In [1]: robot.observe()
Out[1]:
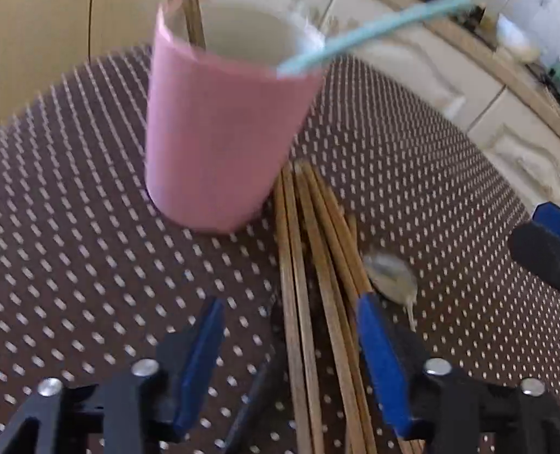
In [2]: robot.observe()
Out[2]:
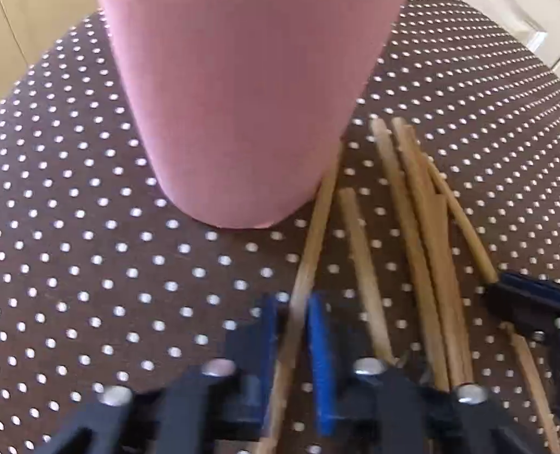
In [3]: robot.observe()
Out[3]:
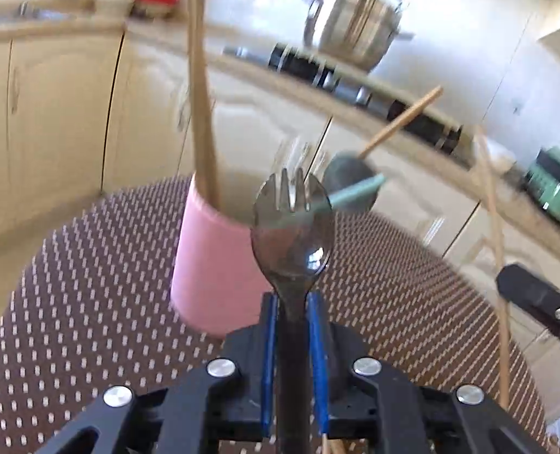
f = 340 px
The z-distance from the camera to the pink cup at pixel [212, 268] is 22.8 cm.
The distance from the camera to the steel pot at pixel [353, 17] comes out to 82.3 cm.
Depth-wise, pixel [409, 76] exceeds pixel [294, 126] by 29.8 cm.
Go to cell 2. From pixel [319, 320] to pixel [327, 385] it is 2.8 cm.
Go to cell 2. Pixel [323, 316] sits 10.2 cm from the camera.
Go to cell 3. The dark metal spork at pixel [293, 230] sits 12.6 cm from the camera.
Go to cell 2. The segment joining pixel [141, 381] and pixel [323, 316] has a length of 6.8 cm.
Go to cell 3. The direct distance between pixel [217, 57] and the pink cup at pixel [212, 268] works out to 80.1 cm.
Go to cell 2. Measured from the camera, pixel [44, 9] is 63.3 cm away.
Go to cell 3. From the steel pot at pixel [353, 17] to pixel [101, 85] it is 87.2 cm.
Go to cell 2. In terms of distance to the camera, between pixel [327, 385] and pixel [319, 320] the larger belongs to pixel [319, 320].
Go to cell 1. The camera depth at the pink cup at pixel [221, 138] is 13.2 cm.
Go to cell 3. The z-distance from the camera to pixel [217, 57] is 83.8 cm.
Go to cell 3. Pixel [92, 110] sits 101.5 cm from the camera.
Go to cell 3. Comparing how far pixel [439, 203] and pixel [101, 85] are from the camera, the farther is pixel [101, 85].
